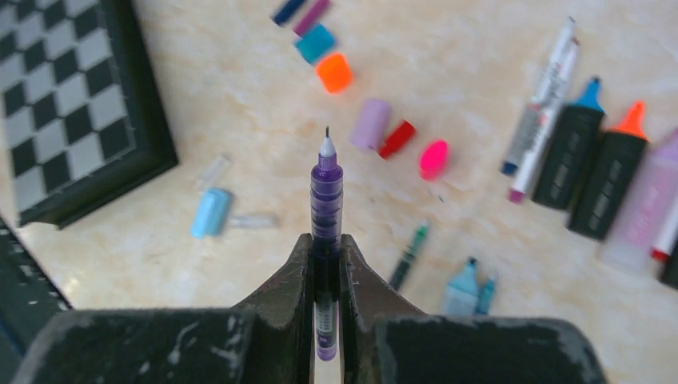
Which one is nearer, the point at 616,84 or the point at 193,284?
the point at 616,84

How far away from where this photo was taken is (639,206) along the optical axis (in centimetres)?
22.4

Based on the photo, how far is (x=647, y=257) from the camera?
21.8 cm

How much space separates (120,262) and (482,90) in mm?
366

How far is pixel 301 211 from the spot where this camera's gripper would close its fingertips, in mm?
150

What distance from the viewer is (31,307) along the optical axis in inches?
13.77

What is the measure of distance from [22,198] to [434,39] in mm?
413

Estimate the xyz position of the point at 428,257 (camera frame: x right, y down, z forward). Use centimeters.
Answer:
(6.8, 4.8, 26.3)

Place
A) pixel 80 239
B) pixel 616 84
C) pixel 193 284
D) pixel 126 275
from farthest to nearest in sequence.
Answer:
pixel 80 239 > pixel 126 275 > pixel 193 284 > pixel 616 84

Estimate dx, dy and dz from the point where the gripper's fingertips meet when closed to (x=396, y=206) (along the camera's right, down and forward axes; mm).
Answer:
(50, -11, 127)

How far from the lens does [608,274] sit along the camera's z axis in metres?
0.232

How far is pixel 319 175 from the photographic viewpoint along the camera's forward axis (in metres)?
0.102

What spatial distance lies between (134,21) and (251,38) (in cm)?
14.8

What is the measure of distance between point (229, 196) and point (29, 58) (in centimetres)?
27.8

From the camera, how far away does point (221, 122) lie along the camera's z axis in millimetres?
334

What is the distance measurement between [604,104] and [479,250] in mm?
141

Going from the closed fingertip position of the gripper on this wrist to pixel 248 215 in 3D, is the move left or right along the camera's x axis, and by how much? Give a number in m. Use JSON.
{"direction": "left", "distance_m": 0.077}

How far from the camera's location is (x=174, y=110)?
0.351m

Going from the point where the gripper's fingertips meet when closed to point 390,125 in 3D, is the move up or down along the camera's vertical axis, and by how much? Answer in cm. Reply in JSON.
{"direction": "up", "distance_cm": 7.8}

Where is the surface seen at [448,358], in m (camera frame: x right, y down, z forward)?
(0.010, 0.015, 0.032)

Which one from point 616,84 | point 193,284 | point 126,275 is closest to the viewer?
point 616,84

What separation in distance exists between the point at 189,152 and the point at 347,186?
164 millimetres

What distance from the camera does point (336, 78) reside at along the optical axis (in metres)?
0.292

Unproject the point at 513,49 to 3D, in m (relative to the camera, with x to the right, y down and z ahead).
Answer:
(0.140, -0.117, 0.275)

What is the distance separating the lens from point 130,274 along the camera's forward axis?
32.9cm

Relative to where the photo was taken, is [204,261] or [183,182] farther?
[183,182]

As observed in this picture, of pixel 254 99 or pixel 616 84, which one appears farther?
pixel 254 99
